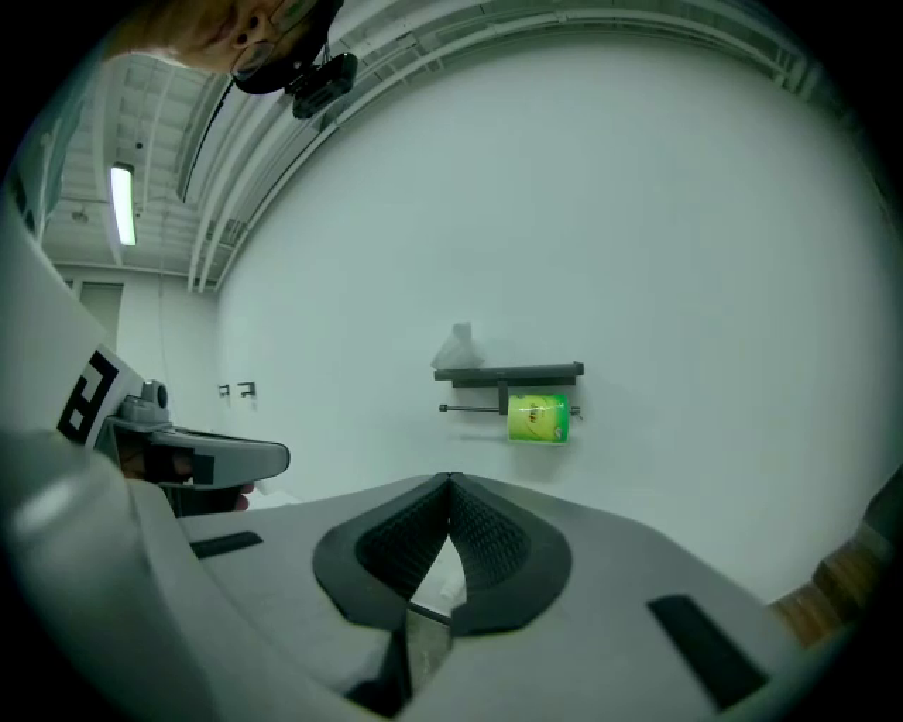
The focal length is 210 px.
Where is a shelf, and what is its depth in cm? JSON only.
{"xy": [508, 374], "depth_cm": 38.3}
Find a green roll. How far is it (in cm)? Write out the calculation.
Location: (536, 419)
Edges: (507, 417), (569, 420)
Apparent size = sqrt((569 - 507)**2 + (420 - 417)**2) = 62 px
Real size ~ 10.8 cm
Distance from the camera = focal length * real size / apparent size = 210 * 10.8 / 62 = 36.6 cm
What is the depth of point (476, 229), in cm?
49.5
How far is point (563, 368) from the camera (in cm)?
34.3
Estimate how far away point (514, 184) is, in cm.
44.5
